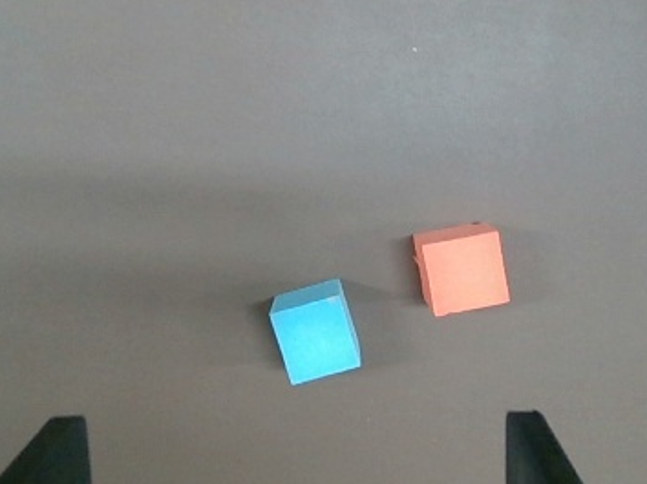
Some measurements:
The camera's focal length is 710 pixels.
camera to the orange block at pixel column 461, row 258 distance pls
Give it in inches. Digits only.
21.9
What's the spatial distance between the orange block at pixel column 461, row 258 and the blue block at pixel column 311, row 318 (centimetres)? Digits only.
12.8
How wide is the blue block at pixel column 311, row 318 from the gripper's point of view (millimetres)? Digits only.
60
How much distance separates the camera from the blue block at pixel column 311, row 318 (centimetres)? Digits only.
56.2
